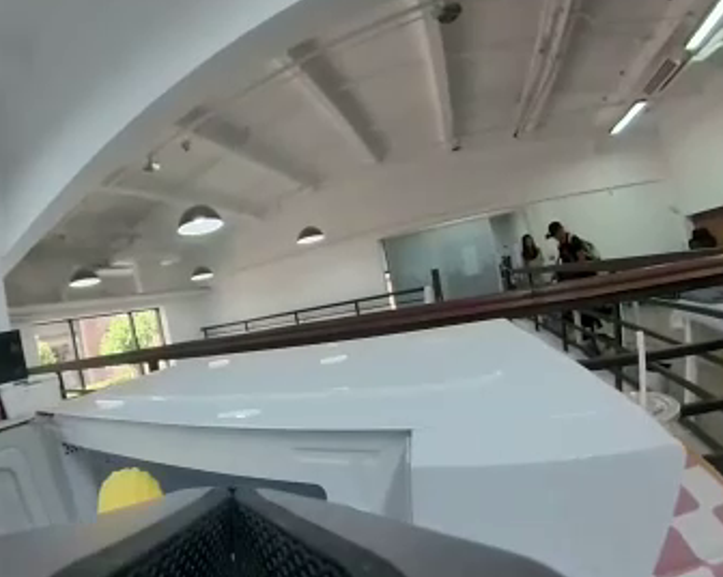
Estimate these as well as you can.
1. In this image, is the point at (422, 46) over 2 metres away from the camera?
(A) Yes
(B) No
(A)
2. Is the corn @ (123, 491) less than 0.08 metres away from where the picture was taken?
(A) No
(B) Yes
(A)
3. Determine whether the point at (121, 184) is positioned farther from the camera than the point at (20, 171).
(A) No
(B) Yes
(B)
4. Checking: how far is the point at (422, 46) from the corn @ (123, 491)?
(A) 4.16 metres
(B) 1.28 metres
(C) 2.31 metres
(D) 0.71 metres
(A)
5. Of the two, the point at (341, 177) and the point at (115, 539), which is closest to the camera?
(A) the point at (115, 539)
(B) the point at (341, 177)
(A)
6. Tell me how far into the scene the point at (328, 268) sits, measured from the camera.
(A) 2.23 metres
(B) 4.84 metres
(B)
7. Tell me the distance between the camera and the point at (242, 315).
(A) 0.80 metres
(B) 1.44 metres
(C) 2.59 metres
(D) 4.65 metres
(D)
